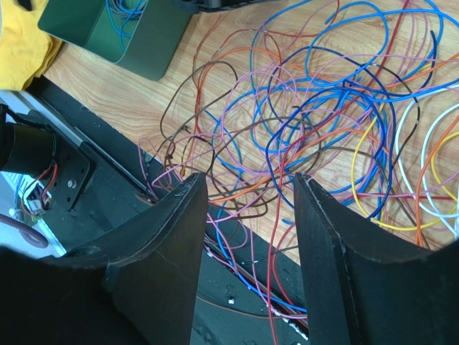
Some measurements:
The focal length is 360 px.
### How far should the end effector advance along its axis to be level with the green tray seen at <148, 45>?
Around 242 millimetres.

